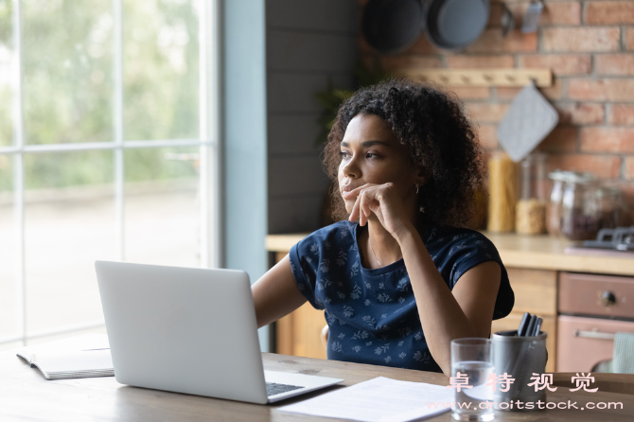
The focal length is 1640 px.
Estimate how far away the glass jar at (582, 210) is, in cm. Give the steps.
Endpoints: (580, 173), (579, 240)
True size: about 19.1 cm
Apparent size = sqrt((580 - 579)^2 + (240 - 173)^2) = 67 px
Distance = focal length * true size / apparent size = 1640 * 19.1 / 67 = 467.5 cm
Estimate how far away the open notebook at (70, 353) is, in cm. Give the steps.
Endpoints: (17, 355), (110, 348)
True size: about 18.2 cm
Apparent size = sqrt((110 - 17)^2 + (355 - 348)^2) = 93 px
Distance = focal length * true size / apparent size = 1640 * 18.2 / 93 = 320.9 cm
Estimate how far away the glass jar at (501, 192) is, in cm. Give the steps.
Endpoints: (503, 152), (502, 232)
True size: about 25.1 cm
Apparent size = sqrt((503 - 502)^2 + (232 - 152)^2) = 80 px
Distance = focal length * true size / apparent size = 1640 * 25.1 / 80 = 514.5 cm
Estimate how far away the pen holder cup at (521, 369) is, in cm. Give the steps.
Endpoints: (516, 330), (516, 411)
True size: about 13.8 cm
Apparent size = 411 - 330 = 81 px
Distance = focal length * true size / apparent size = 1640 * 13.8 / 81 = 279.4 cm
